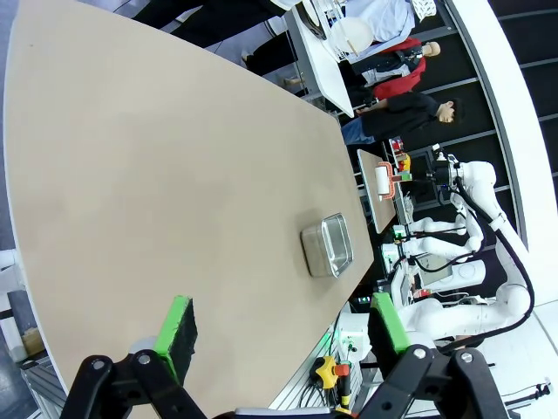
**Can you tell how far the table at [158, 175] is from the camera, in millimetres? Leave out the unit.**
357

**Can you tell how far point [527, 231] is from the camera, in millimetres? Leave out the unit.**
3573

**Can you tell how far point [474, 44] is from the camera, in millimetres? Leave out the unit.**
3662

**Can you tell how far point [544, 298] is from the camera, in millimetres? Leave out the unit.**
3399

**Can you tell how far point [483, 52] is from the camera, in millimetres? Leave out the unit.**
3615

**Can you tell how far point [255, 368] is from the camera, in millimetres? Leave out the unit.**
426

